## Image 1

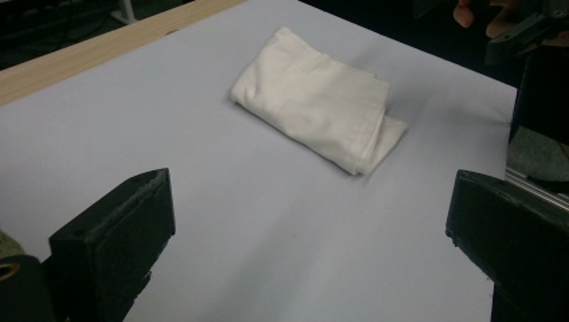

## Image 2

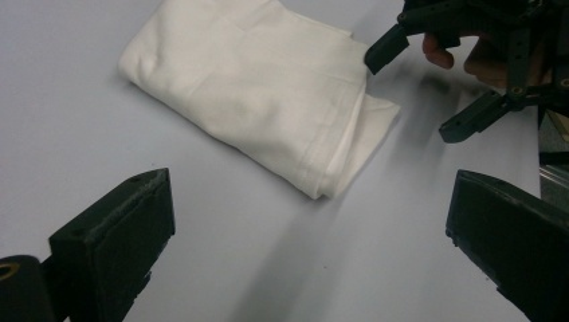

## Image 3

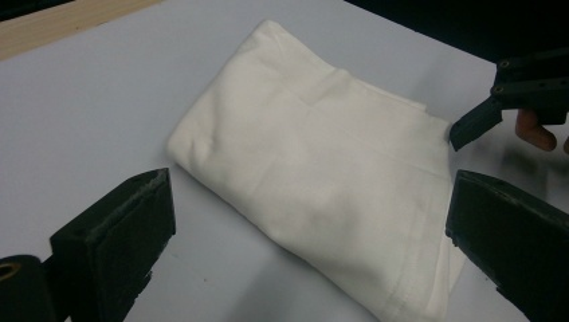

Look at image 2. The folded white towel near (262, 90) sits 20.6 centimeters from the camera.
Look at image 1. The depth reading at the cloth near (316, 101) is 34.7 centimeters.
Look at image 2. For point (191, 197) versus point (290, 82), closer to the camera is point (191, 197).
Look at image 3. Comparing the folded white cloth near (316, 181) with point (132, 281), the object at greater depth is the folded white cloth near (316, 181).
